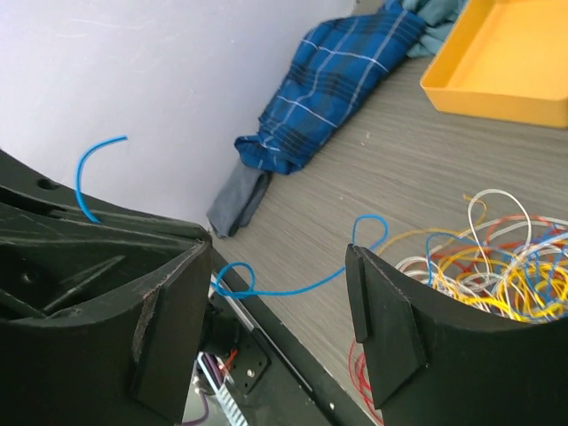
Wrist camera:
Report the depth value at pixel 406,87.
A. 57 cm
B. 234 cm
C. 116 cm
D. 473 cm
A
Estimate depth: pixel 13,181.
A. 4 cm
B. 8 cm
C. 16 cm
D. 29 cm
C
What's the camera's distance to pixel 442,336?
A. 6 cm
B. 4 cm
A
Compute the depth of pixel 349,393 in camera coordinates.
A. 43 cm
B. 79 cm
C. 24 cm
A
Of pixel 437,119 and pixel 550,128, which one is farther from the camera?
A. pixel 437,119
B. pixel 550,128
A
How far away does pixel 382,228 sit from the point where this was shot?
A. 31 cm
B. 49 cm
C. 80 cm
B
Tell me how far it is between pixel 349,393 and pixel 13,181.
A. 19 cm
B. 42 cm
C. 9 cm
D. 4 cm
B
